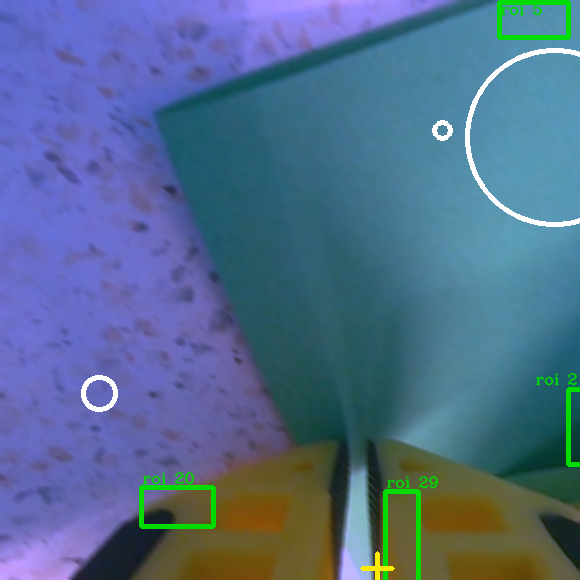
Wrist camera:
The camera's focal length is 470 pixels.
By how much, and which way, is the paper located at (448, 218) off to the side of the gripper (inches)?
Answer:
0.6 in to the right, roughly.
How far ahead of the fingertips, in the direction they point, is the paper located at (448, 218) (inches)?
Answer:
About 0.3 in.
